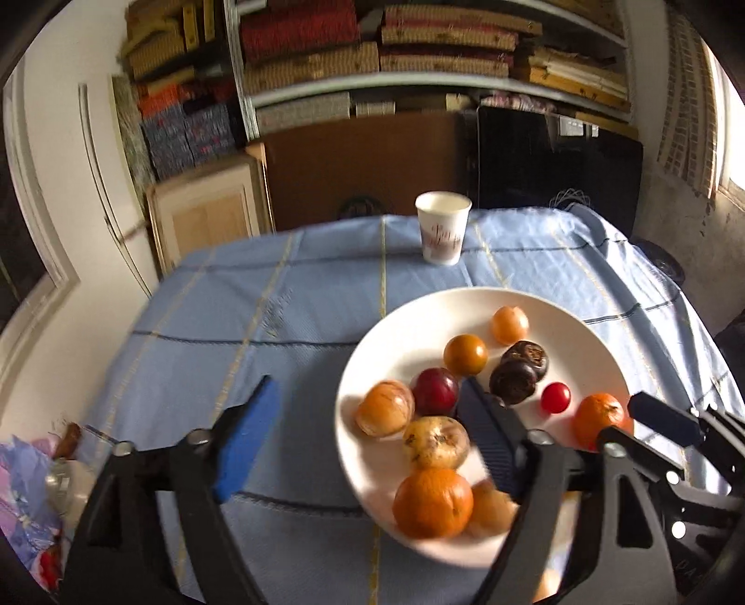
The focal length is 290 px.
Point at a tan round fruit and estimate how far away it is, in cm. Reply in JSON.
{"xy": [384, 412], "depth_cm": 18.2}
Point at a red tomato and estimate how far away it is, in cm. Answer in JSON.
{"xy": [557, 395], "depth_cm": 18.5}
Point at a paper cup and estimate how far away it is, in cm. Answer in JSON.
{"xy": [443, 213], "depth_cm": 32.8}
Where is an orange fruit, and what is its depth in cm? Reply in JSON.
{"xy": [433, 505], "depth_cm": 12.1}
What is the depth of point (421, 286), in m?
0.356
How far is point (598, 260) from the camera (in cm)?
34.9
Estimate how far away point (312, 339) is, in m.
0.303
